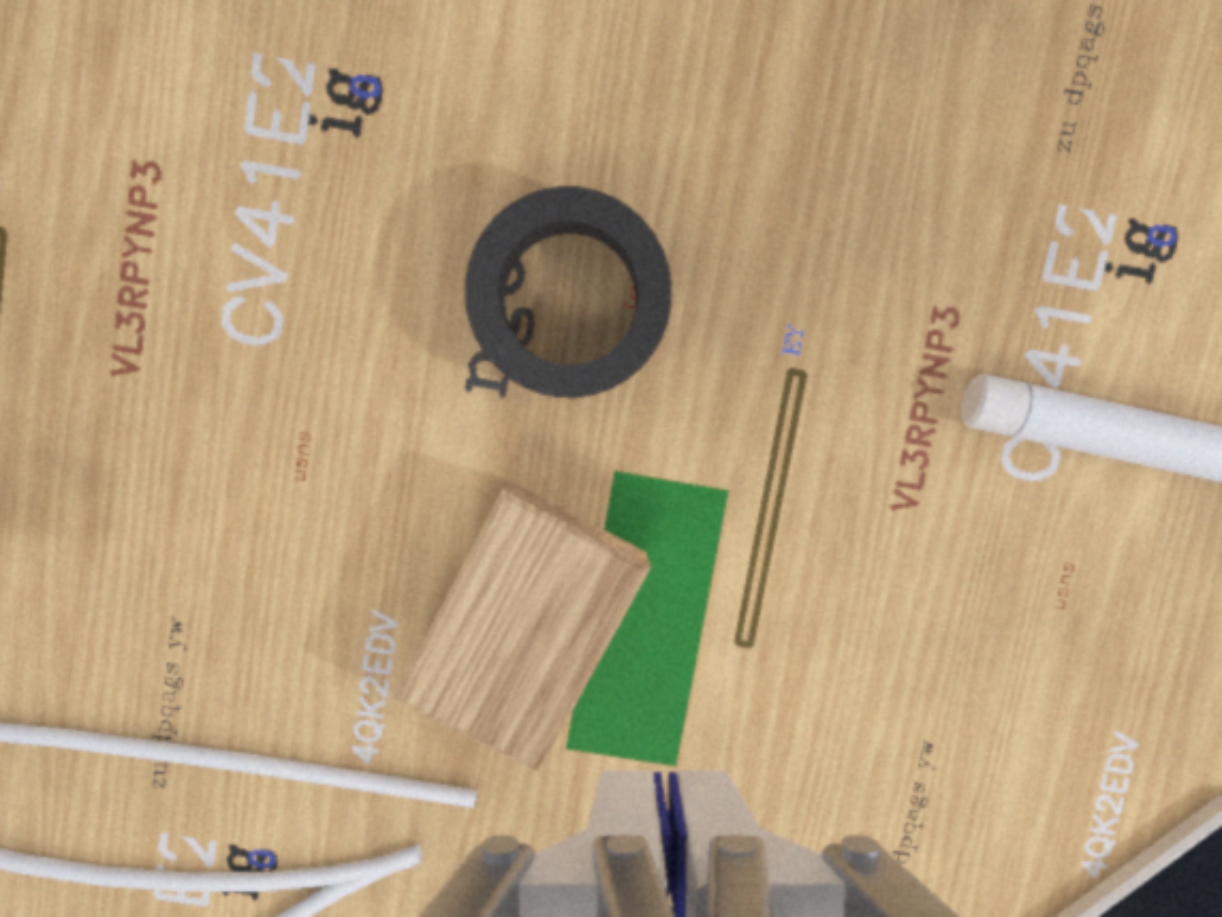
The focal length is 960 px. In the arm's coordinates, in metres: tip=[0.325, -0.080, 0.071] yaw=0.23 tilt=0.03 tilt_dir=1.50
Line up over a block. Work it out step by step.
Block: at (524, 627)
Spot straight below the gripper: (633, 638)
Gap right in the picture ~ -0.027 m
Gap up in the picture ~ 0.009 m
Picture right, in the arm's axes = (cos(yaw), sin(yaw)) = (cos(0.23), sin(0.23)) = (0.974, 0.228)
Picture up, in the arm's axes = (-sin(yaw), cos(yaw)) = (-0.228, 0.974)
Move = gap right * picture right + gap up * picture up = -0.027 * (0.974, 0.228) + 0.009 * (-0.228, 0.974) = (-0.028, 0.003) m
New position = tip + move = (0.325, -0.080) + (-0.028, 0.003) = (0.297, -0.077) m
Distance to move = sqrt((-0.028)**2 + 0.003**2) = 0.028 m
Already lined up (within 0.02 m)? 0.028 >= 0.02, so no
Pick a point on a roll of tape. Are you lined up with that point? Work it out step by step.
Roll of tape: at (537, 227)
Spot straight below the gripper: (633, 638)
Gap right in the picture ~ -0.024 m
Gap up in the picture ~ 0.100 m
Picture right, in the arm's axes = (cos(yaw), sin(yaw)) = (cos(0.23), sin(0.23)) = (0.974, 0.228)
Picture up, in the arm's axes = (-sin(yaw), cos(yaw)) = (-0.228, 0.974)
Move = gap right * picture right + gap up * picture up = -0.024 * (0.974, 0.228) + 0.100 * (-0.228, 0.974) = (-0.046, 0.092) m
New position = tip + move = (0.325, -0.080) + (-0.046, 0.092) = (0.279, 0.012) m
Distance to move = sqrt((-0.046)**2 + 0.092**2) = 0.103 m
Lined up (within 0.02 m)? 0.103 >= 0.02, so no
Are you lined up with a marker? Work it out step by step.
Marker: at (1180, 445)
Spot straight below the gripper: (633, 638)
Gap right in the picture ~ 0.130 m
Gap up in the picture ~ 0.052 m
Picture right, in the arm's axes = (cos(yaw), sin(yaw)) = (cos(0.23), sin(0.23)) = (0.974, 0.228)
Picture up, in the arm's axes = (-sin(yaw), cos(yaw)) = (-0.228, 0.974)
Move = gap right * picture right + gap up * picture up = 0.130 * (0.974, 0.228) + 0.052 * (-0.228, 0.974) = (0.115, 0.080) m
New position = tip + move = (0.325, -0.080) + (0.115, 0.080) = (0.440, 0.000) m
Distance to move = sqrt(0.115**2 + 0.080**2) = 0.140 m
Lined up (within 0.02 m)? 0.140 >= 0.02, so no
